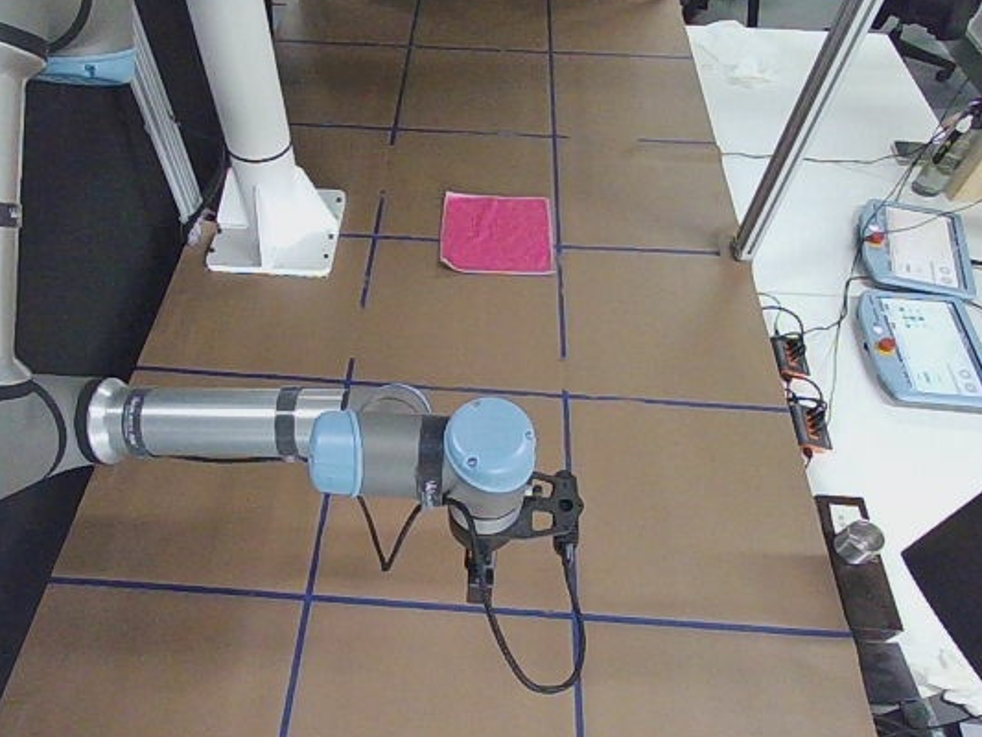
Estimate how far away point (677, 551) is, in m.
1.06
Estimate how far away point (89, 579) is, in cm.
103.4
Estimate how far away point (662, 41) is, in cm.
195.2
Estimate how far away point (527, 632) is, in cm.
98.9
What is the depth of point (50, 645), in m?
0.98
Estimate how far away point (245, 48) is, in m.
1.10
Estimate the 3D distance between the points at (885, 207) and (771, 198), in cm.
58.9
